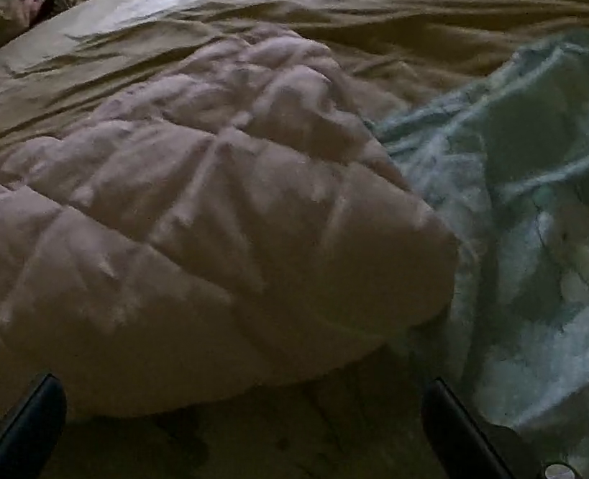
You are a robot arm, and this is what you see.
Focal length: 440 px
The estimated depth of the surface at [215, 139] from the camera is 0.21 m.
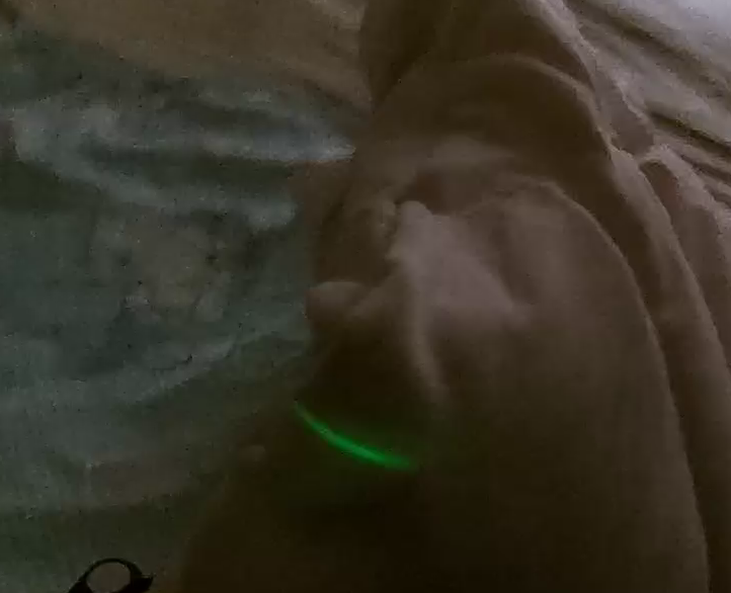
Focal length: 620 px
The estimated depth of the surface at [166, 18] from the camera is 0.50 m.
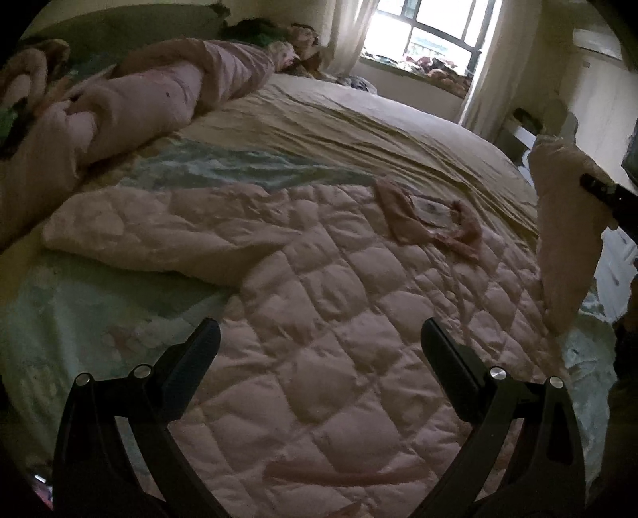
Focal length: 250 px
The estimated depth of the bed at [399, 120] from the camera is 0.96 m.
